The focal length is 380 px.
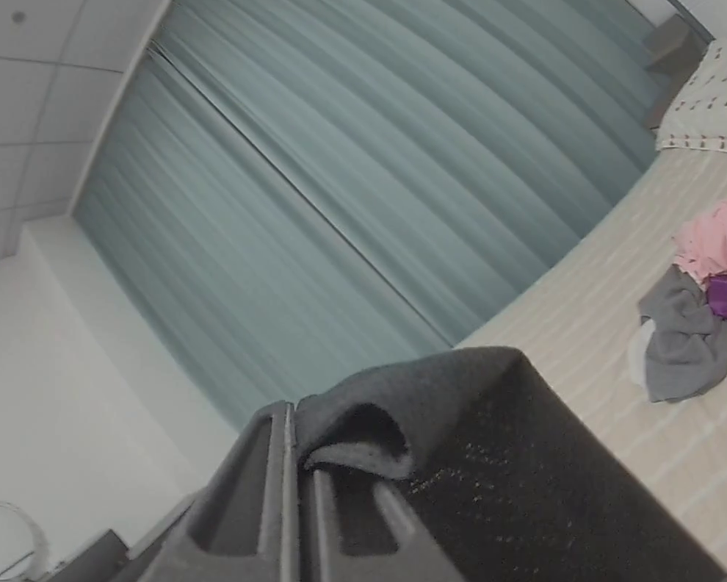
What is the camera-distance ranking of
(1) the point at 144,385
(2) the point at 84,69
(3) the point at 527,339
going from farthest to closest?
(1) the point at 144,385 > (2) the point at 84,69 > (3) the point at 527,339

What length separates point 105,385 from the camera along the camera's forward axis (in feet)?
7.610

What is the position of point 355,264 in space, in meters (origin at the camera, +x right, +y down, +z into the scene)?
(-0.041, -0.133, 1.946)

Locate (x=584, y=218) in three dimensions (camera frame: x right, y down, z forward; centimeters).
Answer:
(97.7, -27.6, 157.1)

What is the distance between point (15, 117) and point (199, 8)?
4.347ft

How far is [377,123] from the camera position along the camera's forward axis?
1.675 meters

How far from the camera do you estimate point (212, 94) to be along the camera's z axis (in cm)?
185.1

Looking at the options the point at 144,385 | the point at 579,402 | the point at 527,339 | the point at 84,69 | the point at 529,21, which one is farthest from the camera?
the point at 144,385

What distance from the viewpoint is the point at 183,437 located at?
234.8 centimetres

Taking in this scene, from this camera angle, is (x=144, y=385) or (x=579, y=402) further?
(x=144, y=385)

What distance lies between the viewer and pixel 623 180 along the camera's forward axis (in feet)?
4.825

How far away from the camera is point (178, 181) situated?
211.4cm

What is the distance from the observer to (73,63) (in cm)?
153.4

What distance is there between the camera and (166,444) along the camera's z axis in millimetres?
2278

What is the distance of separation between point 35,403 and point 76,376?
37.0cm

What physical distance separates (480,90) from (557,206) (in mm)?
600

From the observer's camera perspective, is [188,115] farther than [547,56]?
Yes

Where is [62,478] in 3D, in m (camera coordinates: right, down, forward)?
(-1.812, 1.304, 1.884)

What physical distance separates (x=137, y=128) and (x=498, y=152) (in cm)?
221.7

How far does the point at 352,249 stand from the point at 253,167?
0.706 m

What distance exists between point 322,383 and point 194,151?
1.582 metres

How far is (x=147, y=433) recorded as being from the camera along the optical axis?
90.90 inches

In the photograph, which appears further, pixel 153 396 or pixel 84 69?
pixel 153 396
